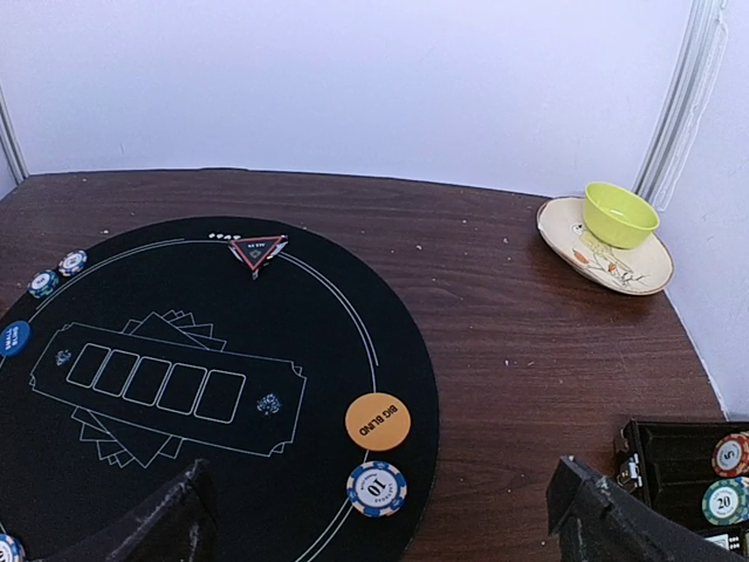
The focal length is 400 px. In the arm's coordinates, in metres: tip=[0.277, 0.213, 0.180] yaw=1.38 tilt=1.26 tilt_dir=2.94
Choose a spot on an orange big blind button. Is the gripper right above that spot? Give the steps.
Orange big blind button: at (378, 422)
Going straight down, the gripper lands: below the image
Gap right in the image ≈ 0.003 m
Gap up in the image ≈ 0.107 m
Image right, in the arm's axes = (cos(yaw), sin(yaw)) = (cos(1.38), sin(1.38)) = (0.190, 0.982)
Image up, in the arm's axes = (-sin(yaw), cos(yaw)) = (-0.982, 0.190)
Move = gap right × image right + gap up × image up = 0.003 × (0.190, 0.982) + 0.107 × (-0.982, 0.190) = (-0.105, 0.023) m
New position = tip + move = (0.277, 0.213) + (-0.105, 0.023) = (0.172, 0.236) m
Length of the move = √((-0.105)² + 0.023²) = 0.107 m
Lined up (within 0.02 m)? 0.107 ≥ 0.02, so no
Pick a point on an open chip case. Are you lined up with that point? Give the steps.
Open chip case: at (679, 451)
Going straight down, the gripper lands: below the image
Gap right in the image ≈ 0.249 m
Gap up in the image ≈ 0.052 m
Image right, in the arm's axes = (cos(yaw), sin(yaw)) = (cos(1.38), sin(1.38)) = (0.190, 0.982)
Image up, in the arm's axes = (-sin(yaw), cos(yaw)) = (-0.982, 0.190)
Move = gap right × image right + gap up × image up = 0.249 × (0.190, 0.982) + 0.052 × (-0.982, 0.190) = (-0.004, 0.254) m
New position = tip + move = (0.277, 0.213) + (-0.004, 0.254) = (0.273, 0.467) m
Length of the move = √((-0.004)² + 0.254²) = 0.254 m
Lined up (within 0.02 m)? 0.254 ≥ 0.02, so no
